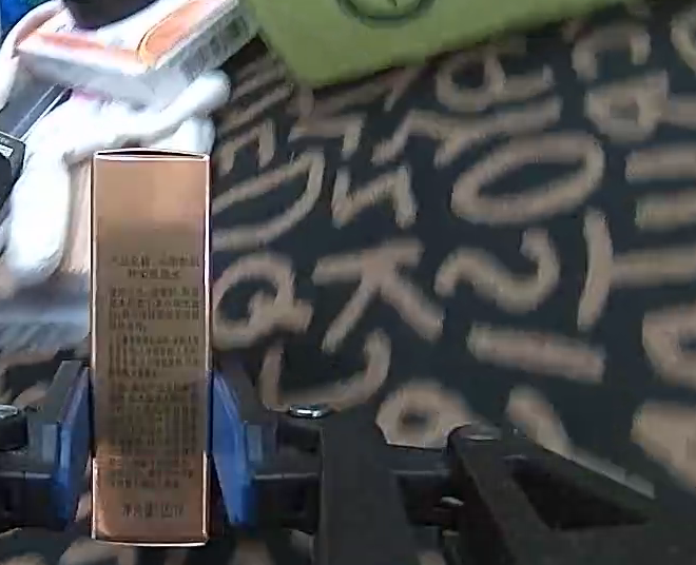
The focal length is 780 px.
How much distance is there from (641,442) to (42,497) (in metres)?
0.12

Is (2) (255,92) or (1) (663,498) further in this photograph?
(2) (255,92)

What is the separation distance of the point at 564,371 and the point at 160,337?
0.292 feet

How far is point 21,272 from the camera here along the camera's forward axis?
0.23 meters

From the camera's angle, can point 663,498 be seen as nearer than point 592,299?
Yes

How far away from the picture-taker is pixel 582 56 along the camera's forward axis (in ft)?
0.75

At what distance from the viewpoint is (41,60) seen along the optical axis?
31.5cm

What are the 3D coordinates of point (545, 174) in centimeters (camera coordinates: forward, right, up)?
(20.6, 5.4, 2.7)

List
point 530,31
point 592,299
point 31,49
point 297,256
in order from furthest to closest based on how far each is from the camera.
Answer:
point 31,49 → point 530,31 → point 297,256 → point 592,299

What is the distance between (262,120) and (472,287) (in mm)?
115

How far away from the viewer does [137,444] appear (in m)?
0.13

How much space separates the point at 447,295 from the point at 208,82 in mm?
136

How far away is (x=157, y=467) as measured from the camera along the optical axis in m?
0.13

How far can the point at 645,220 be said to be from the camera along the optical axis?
7.24 inches

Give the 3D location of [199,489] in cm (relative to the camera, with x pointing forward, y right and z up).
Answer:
(13.1, -2.4, -3.6)

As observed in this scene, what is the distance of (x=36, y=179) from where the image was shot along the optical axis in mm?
250

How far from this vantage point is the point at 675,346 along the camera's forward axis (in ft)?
0.53
